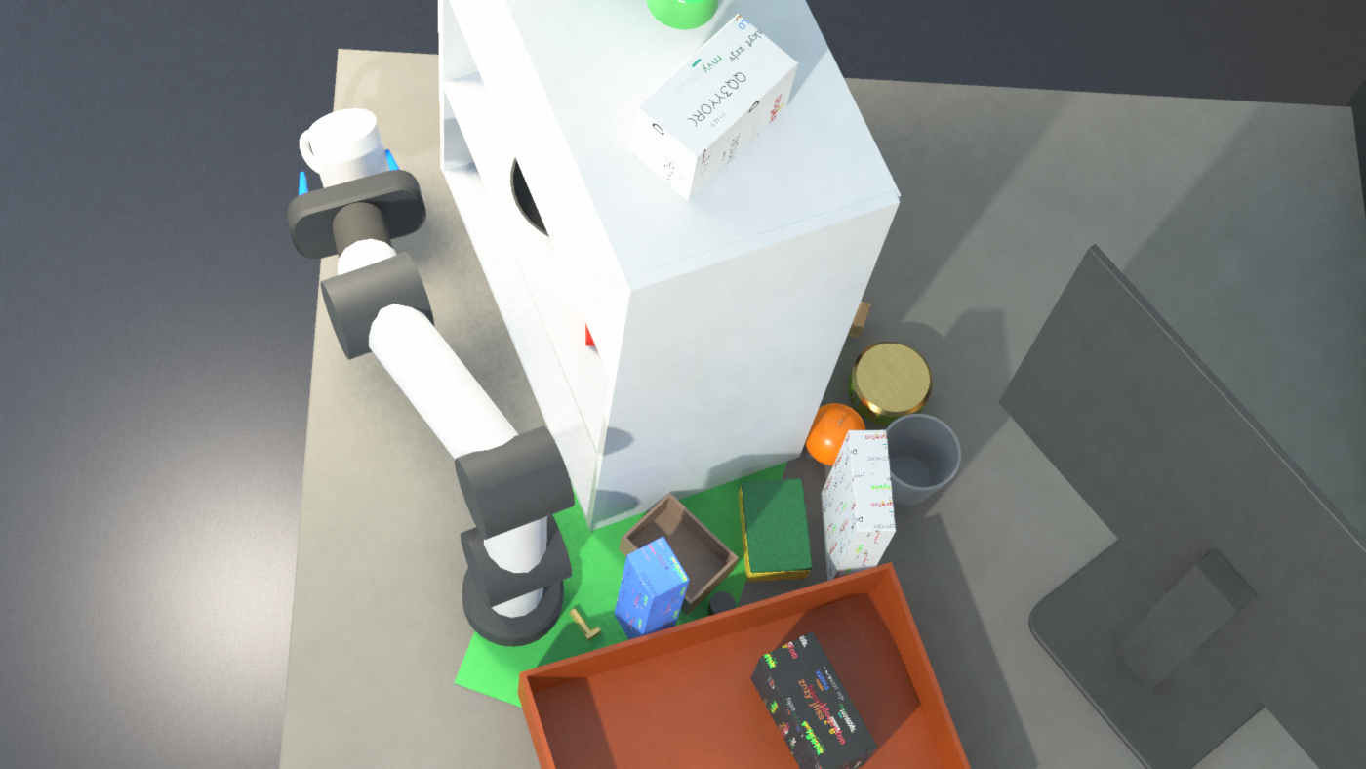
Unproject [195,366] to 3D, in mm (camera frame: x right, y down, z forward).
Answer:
(-642, -24, 2928)

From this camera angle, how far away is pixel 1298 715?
6.733 feet

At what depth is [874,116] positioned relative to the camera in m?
2.462

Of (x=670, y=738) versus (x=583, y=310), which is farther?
(x=670, y=738)

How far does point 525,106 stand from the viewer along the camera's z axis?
1988 millimetres

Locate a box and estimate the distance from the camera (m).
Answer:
(812,707), 2.110 m

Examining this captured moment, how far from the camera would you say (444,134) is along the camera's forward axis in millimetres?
2299

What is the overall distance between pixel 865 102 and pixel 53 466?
45.73 inches

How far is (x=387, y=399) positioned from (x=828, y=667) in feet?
1.746

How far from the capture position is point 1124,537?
2135 millimetres

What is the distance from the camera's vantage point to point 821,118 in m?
1.797

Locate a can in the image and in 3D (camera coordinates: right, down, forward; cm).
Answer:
(889, 383), at (21.3, -0.2, 229.9)

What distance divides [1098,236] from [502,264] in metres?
0.651

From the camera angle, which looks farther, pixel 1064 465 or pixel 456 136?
pixel 456 136

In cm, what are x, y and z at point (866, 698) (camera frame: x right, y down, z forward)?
(18.2, 31.0, 219.8)

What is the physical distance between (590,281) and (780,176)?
233 mm

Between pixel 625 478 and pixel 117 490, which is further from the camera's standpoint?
pixel 117 490

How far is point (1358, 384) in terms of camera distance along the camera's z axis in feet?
7.838

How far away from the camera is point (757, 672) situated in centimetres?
215.8
